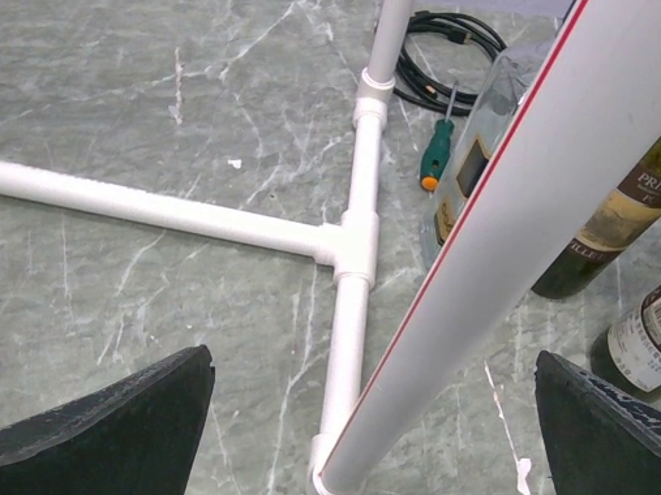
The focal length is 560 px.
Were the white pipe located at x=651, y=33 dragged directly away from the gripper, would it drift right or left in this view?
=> Right.
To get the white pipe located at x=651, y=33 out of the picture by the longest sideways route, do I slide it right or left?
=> Left.
